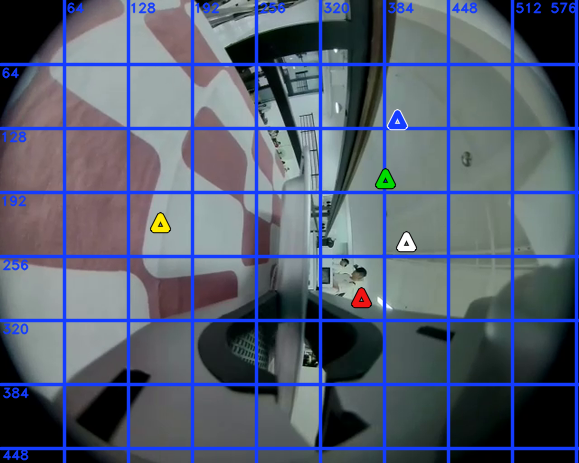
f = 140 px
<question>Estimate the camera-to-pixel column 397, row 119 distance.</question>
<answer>about 2.75 metres</answer>
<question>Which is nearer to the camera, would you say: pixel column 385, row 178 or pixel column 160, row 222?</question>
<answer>pixel column 160, row 222</answer>
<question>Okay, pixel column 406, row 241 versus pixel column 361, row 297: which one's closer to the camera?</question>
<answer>pixel column 406, row 241</answer>
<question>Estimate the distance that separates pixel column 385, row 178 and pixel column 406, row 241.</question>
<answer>about 2.45 metres</answer>
